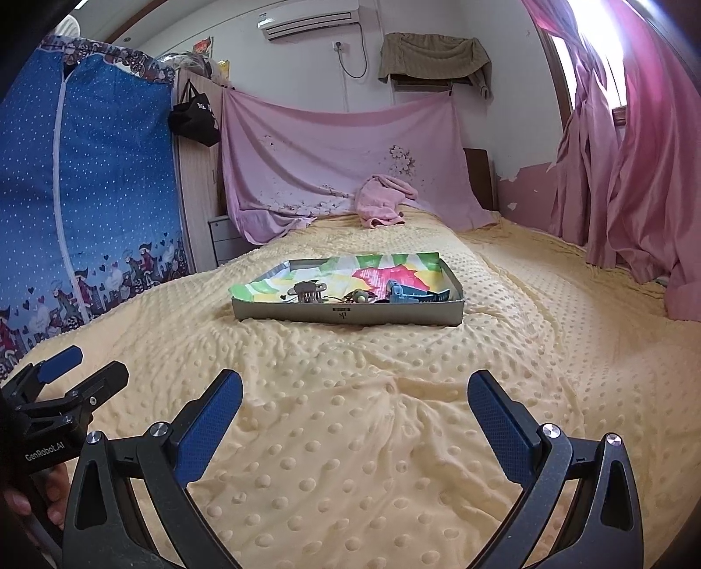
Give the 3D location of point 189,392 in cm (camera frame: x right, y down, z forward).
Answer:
(-17.5, 10.5, 23.8)

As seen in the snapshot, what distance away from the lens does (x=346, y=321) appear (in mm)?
363

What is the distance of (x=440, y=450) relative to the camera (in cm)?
16.7

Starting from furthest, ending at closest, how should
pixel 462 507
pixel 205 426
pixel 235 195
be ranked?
pixel 235 195, pixel 462 507, pixel 205 426

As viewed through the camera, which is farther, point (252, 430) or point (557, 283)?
point (557, 283)

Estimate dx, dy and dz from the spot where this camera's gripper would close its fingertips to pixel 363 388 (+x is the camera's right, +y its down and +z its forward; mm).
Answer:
(9, 46, 102)

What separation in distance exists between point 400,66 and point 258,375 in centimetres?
201.1

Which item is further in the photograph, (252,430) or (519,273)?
(519,273)

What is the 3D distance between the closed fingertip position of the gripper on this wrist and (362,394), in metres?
0.106

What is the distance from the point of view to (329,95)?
1.568 metres

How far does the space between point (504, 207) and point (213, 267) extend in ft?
6.555

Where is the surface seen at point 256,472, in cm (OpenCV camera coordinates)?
(-6.8, 12.6, 15.2)

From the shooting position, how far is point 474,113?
1496 mm

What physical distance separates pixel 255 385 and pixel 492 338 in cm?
27.0

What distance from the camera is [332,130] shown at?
5.310 feet

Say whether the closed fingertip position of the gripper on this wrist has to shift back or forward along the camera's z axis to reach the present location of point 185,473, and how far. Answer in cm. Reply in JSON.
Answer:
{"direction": "back", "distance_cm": 7.3}

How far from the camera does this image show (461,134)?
1.570 metres

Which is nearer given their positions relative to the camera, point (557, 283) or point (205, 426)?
point (205, 426)

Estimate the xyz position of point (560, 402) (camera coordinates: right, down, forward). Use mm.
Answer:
(201, 103, 187)

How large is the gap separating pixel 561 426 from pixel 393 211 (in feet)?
3.912

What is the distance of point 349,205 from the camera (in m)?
1.469

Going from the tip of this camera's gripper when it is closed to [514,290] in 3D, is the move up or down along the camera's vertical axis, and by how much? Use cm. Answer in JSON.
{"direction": "up", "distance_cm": 4.9}

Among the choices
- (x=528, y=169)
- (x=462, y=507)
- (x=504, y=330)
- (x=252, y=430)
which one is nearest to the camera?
(x=462, y=507)

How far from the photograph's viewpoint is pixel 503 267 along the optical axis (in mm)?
729

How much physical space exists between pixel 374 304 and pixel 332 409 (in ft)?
0.550

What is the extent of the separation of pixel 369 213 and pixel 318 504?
1271 millimetres

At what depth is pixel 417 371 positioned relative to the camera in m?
0.249
